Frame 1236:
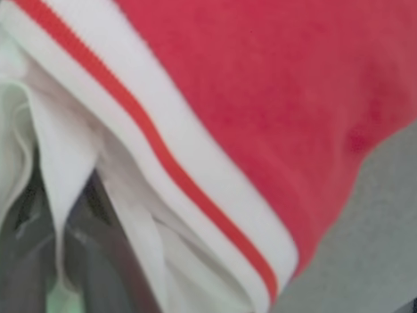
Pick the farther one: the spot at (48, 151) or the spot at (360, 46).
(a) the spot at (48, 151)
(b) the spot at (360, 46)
b
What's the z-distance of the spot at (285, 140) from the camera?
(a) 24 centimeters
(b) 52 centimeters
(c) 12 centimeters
c
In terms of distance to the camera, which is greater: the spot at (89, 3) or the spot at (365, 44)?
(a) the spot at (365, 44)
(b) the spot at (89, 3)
a
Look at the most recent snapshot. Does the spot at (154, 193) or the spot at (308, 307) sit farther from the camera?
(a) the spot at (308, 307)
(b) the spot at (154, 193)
a
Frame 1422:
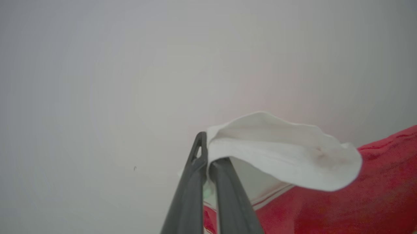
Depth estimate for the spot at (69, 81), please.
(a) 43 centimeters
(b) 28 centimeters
b
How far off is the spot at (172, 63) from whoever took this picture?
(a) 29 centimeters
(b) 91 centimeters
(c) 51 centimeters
a
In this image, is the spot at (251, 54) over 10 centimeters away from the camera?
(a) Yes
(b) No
a
